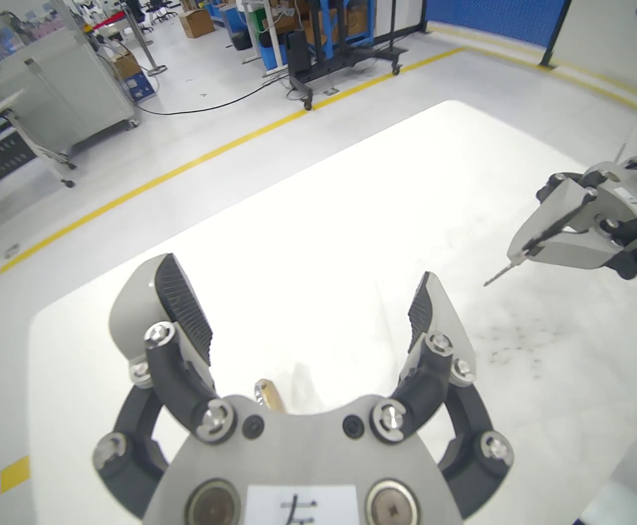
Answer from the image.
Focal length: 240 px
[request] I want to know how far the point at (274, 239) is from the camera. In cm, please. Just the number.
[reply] 39.8
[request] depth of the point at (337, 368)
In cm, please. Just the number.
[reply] 28.6
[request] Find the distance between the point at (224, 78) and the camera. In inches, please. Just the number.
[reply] 105.3
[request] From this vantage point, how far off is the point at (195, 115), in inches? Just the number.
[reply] 87.0
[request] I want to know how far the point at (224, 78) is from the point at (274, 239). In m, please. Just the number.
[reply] 3.242
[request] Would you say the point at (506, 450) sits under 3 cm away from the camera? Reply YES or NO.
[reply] NO
